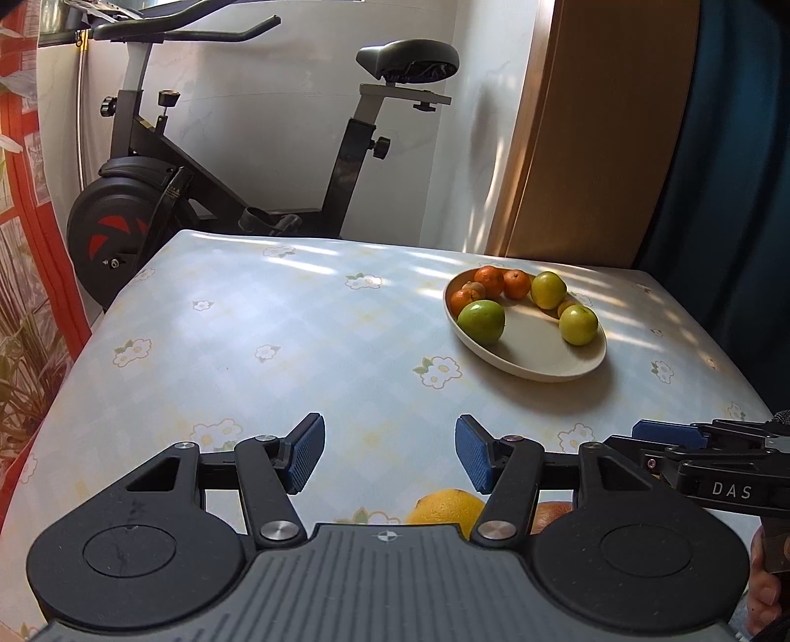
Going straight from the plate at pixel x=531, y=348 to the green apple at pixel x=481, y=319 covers 7.6 cm.
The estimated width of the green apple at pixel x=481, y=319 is 4.5 cm.
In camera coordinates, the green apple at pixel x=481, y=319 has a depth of 35.2 cm.
